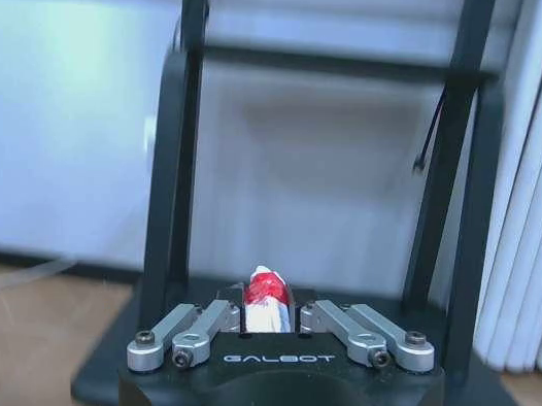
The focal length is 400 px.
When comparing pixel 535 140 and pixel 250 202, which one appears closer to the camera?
pixel 535 140

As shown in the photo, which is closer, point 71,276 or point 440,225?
point 440,225

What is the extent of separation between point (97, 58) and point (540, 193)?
0.968m

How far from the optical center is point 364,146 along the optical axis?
932 millimetres

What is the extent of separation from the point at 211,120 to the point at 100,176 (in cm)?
31.6

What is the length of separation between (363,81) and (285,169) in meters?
0.255

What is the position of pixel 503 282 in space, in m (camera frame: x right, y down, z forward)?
(0.462, 0.160, 0.831)

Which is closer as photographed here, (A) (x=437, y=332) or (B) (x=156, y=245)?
(B) (x=156, y=245)

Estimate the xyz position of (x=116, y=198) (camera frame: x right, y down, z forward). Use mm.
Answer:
(-386, -11, 990)

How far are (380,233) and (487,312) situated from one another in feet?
0.889

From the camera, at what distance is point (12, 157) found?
0.976 metres

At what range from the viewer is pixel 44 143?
96.3 cm

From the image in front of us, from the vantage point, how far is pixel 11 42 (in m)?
0.908

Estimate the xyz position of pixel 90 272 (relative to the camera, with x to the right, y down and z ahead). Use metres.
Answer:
(-0.477, 0.184, 1.034)

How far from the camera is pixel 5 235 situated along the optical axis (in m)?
1.030

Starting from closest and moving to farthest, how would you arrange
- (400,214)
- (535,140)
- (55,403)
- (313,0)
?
(55,403) → (535,140) → (313,0) → (400,214)

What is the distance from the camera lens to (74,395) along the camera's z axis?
0.574 meters

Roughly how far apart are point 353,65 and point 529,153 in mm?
410

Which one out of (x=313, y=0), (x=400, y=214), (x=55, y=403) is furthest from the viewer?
(x=400, y=214)

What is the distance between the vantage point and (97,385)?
58.2 centimetres

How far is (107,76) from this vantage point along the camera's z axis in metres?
0.919

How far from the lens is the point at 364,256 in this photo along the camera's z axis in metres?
0.995

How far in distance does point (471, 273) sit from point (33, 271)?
1024 mm
